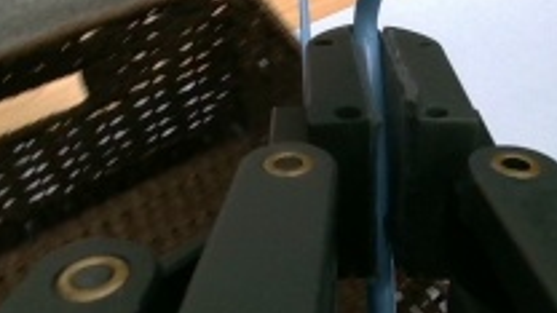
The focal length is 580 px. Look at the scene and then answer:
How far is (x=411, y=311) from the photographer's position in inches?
11.13

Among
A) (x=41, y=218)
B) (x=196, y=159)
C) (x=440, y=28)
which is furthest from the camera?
(x=440, y=28)

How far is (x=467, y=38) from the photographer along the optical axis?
45.0 centimetres

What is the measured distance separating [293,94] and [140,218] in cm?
11.9

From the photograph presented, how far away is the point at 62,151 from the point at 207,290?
292 mm

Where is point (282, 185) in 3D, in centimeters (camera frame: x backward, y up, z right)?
(-7.5, -0.4, 0.1)

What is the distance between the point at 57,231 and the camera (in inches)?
13.44

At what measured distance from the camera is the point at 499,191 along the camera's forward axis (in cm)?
7.3

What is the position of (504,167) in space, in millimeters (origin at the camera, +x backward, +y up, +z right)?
(-80, -2, 32)

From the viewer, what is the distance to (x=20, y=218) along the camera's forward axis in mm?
342

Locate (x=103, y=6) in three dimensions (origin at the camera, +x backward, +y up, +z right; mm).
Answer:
(-1432, 363, -419)

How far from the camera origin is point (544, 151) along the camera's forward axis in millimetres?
385

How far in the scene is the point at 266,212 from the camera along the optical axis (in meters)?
0.071

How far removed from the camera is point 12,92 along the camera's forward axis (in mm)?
285

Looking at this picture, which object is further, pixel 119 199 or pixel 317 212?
pixel 119 199

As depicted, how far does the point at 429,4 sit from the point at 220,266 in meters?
0.454

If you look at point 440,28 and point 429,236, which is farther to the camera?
point 440,28

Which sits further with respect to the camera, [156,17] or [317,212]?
[156,17]

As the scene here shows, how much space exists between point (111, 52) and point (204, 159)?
0.327 ft

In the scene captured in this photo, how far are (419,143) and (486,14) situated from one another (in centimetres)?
42.8

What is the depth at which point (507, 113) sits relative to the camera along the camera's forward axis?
1.325ft

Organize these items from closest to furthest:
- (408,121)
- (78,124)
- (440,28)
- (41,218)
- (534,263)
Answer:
(534,263) → (408,121) → (78,124) → (41,218) → (440,28)

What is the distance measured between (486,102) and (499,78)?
0.029 metres
